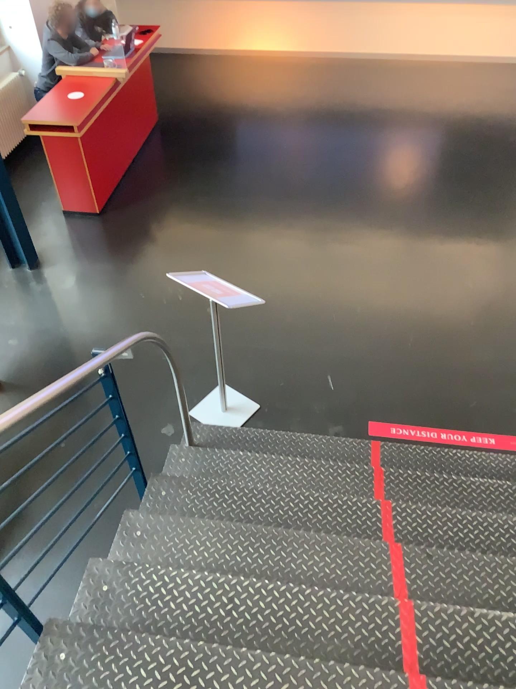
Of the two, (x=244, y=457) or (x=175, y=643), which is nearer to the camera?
(x=175, y=643)

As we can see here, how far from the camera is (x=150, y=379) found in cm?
380

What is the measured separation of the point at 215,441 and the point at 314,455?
571mm

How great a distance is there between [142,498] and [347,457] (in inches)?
43.8

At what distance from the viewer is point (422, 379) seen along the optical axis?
150 inches

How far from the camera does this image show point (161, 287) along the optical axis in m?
4.53

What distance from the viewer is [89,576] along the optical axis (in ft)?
6.75

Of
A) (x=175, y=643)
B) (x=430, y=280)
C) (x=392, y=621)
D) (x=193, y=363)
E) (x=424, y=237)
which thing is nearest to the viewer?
(x=175, y=643)

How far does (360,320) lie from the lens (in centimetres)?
422

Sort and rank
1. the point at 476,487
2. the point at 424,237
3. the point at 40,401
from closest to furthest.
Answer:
the point at 40,401 < the point at 476,487 < the point at 424,237

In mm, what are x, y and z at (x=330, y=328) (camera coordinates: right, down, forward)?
(539, -65, 4176)

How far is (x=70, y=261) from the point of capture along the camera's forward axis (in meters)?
4.84

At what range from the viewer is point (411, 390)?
147 inches

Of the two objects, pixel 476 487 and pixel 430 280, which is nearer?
pixel 476 487

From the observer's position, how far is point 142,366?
3820 mm

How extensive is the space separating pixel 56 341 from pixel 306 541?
2.59 metres

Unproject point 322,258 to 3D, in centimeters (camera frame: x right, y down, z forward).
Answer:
(55, -66, 476)

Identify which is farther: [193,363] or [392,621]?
[193,363]

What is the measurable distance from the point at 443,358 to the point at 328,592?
2.29 metres

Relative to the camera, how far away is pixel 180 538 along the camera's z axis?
234cm

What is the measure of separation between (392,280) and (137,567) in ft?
10.3

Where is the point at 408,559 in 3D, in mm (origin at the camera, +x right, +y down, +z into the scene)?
(593, 869, 2232)

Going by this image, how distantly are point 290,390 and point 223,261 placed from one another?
4.69ft
